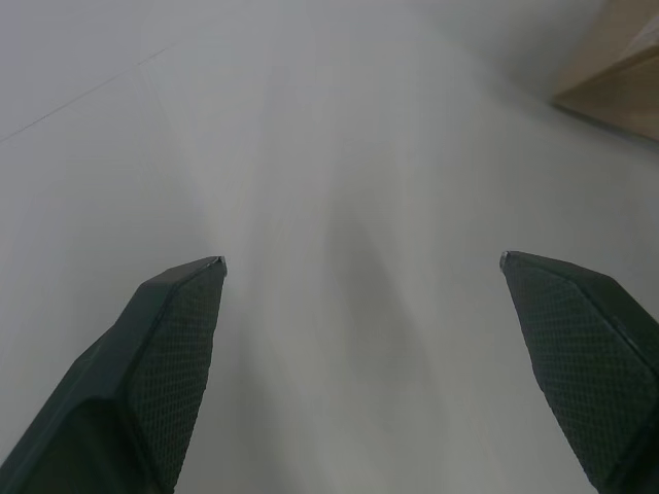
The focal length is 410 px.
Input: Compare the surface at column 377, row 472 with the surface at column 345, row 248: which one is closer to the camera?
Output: The surface at column 377, row 472
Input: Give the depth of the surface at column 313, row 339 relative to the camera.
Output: 14.3 centimeters
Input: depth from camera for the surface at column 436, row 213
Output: 16.0 centimeters
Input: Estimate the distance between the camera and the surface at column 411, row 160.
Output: 17.4 centimeters
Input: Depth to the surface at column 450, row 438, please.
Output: 12.0 centimeters
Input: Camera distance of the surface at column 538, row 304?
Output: 8.5 centimeters
